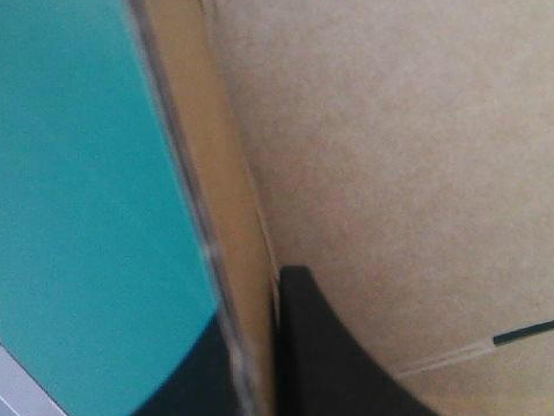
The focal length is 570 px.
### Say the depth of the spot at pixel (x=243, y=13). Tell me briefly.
It's 231 millimetres away.

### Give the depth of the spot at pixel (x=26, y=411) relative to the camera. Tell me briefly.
The camera is 457 millimetres from the spot at pixel (x=26, y=411).

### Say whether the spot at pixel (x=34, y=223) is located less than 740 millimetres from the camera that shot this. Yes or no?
yes

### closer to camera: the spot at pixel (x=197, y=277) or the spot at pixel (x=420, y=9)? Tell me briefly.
That's the spot at pixel (x=420, y=9).

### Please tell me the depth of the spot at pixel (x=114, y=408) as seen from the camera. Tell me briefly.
Close to 408 millimetres.

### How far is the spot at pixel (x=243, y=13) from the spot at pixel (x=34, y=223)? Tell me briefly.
About 210 millimetres, straight-line.

